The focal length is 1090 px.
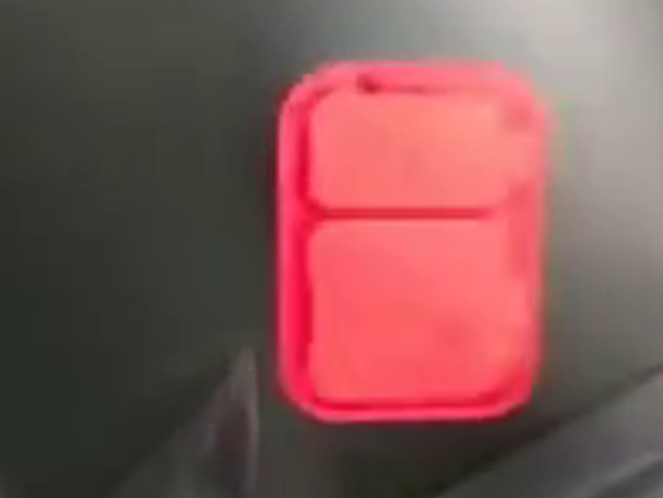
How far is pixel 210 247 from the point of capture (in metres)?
0.276

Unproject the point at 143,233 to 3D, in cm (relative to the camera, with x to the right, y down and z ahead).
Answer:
(-4.5, -0.4, 27.6)

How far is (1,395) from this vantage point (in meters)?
0.283

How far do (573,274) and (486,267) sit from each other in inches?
3.62

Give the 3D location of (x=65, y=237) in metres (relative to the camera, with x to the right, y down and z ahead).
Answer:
(-0.064, -0.003, 0.276)

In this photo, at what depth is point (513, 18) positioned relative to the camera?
266 millimetres

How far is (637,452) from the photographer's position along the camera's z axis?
9.16 inches

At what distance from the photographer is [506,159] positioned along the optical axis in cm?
19.0

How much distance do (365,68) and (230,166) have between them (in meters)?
0.041

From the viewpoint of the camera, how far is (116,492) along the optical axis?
0.077 meters

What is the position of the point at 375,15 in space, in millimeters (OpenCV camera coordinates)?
(12, -58, 266)

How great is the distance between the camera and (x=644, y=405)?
263 millimetres

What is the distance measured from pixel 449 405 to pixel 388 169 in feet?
0.149

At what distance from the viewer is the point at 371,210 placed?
191mm

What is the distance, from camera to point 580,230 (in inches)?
10.86
